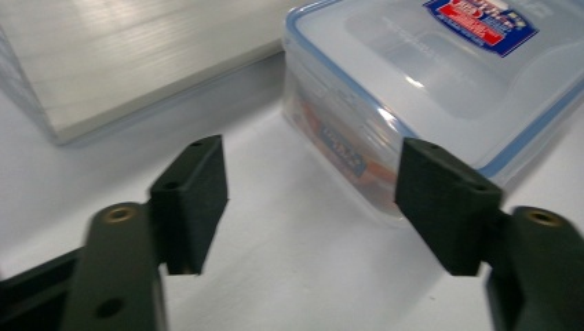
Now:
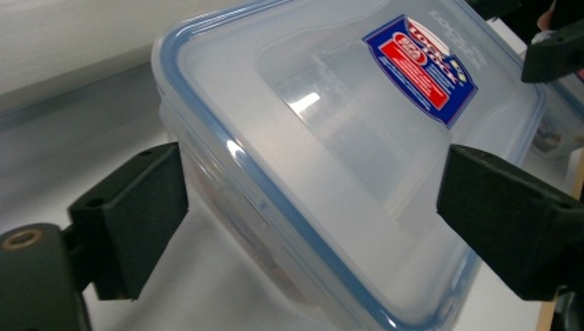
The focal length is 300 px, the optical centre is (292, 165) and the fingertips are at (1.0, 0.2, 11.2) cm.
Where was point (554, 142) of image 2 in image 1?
out of view
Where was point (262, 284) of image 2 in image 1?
[350, 198]
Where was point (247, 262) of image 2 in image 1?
[338, 181]
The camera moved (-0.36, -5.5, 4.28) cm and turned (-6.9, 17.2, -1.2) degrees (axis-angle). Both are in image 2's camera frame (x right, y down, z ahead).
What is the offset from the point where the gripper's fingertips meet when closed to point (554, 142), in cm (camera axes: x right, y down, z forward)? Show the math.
Same point in image 1: out of view, so can't triangulate
Estimated depth ≈ 26.0 cm
Right of the camera ≈ 23.0 cm
Down from the camera ≈ -2.0 cm
Offset = (right, down, depth) − fingertips = (23.0, -2.0, 26.0) − (1.0, 0.2, 11.2) = (22.0, -2.2, 14.8) cm
Between the fingers? no
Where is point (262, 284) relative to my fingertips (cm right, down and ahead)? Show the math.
Same point in image 1: (350, 198)
Lens distortion: small
With the camera's turn undone = (350, 198) rotated by (6.9, -17.2, 1.2) degrees = (259, 162)
Disparity in y = 162 − 284 = -122 px
Pixels from centre = 162 − 165 = -3 px
Depth = (focal length × move down − pixels from centre × move ahead) ÷ disparity = (300 × (-5.5) − (-3) × 4.28) ÷ (-122) = (-1650 − (-12.84)) ÷ (-122) = -1637.16 ÷ (-122) = 13.4 cm
Right of the camera = (x − centre x) × depth ÷ focal length = (262 − 292) × 13.4 ÷ 300 = -1.3 cm
Down from the camera = (y − centre y) × depth ÷ focal length = (284 − 165) × 13.4 ÷ 300 = 5.3 cm
Offset = (right, down, depth) − fingertips = (-1.3, 5.3, 13.4) − (1.0, 0.2, 11.2) = (-2.3, 5.1, 2.2) cm
Between the fingers? no
